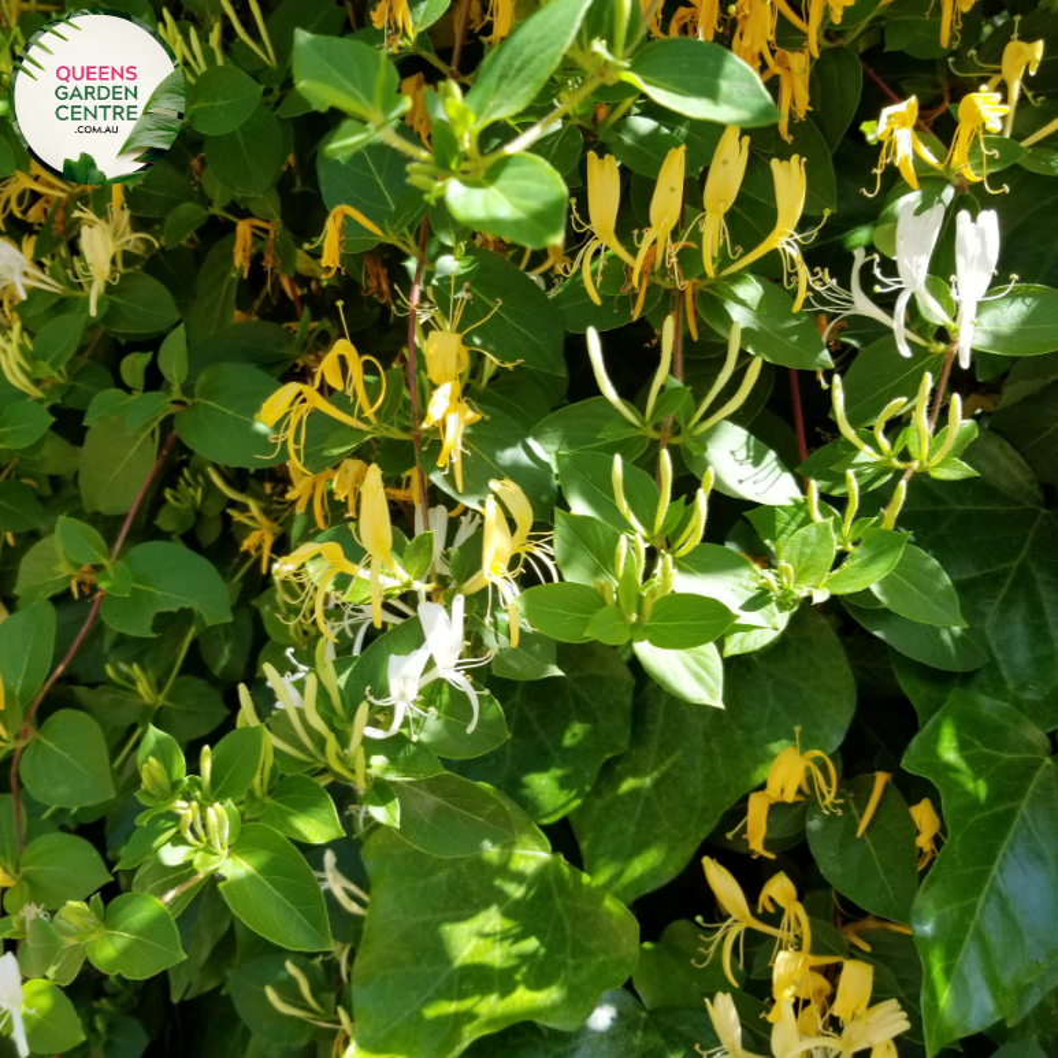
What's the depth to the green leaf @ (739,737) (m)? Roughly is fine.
I'd estimate 0.42 meters.
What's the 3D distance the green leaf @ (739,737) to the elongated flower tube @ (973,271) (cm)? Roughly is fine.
About 15 centimeters, straight-line.
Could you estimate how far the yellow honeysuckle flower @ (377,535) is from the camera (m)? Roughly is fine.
That's 0.34 meters.
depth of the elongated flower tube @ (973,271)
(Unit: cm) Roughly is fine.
About 35 centimeters from the camera.
